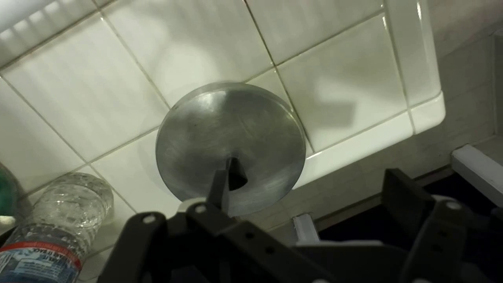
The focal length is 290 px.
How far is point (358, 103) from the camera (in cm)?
29.9
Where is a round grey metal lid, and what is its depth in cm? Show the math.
Pixel: (229, 121)
Edge pixels: (161, 126), (302, 168)
Apparent span = √((302 - 161)² + (168 - 126)²) = 147 px
Real span ≈ 14.8 cm
Distance from the camera = focal length × real span / apparent span = 290 × 14.8 / 147 = 29.2 cm
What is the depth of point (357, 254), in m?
0.092
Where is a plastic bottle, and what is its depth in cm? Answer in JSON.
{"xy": [44, 250], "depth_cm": 23.2}
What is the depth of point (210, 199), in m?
0.127
